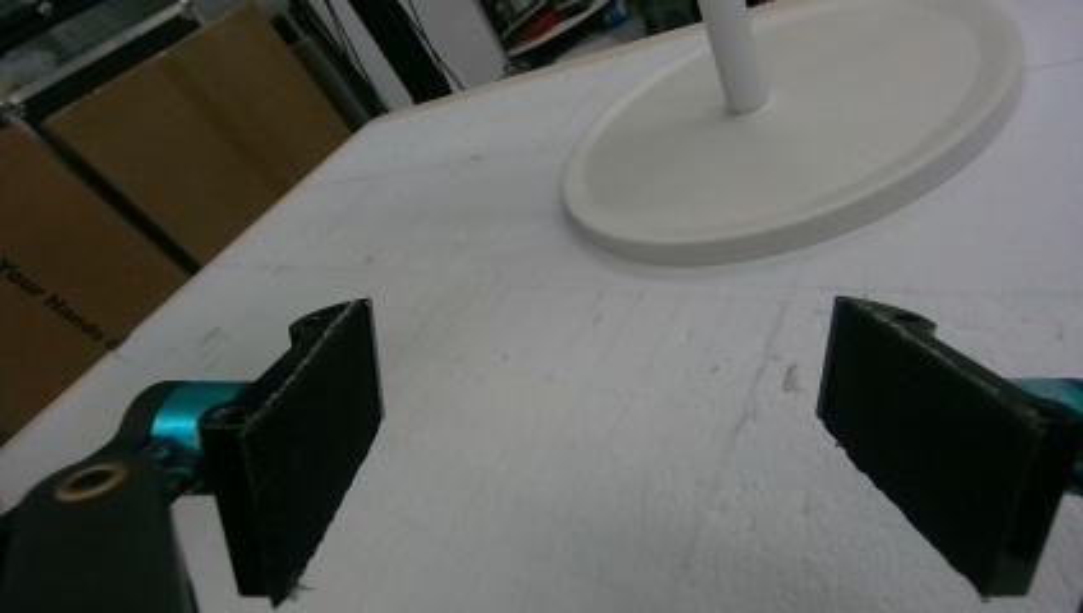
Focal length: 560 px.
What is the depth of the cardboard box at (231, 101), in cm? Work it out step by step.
Physical size ≈ 64.4 cm
Endpoints: (125, 193), (290, 51)
Size in pixels = √((290 − 125)² + (193 − 51)²) = 218 px
Distance from the camera = focal length × physical size / size in pixels = 560 × 64.4 / 218 = 165.4 cm
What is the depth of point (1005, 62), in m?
0.21
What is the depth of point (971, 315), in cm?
15.6
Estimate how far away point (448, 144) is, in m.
0.50
